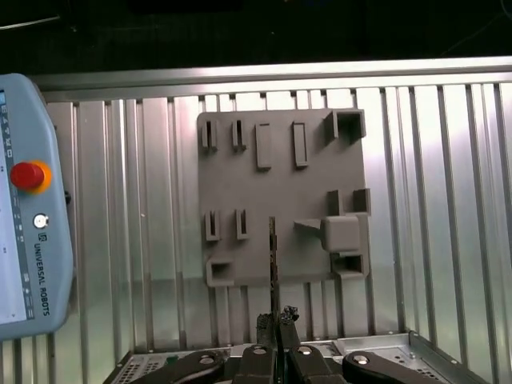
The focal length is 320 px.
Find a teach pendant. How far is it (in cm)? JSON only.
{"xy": [31, 207], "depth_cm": 34.7}
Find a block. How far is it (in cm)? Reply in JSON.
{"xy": [263, 147], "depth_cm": 39.1}
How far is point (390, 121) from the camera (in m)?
0.417
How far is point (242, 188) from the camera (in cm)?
39.6
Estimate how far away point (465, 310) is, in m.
0.408
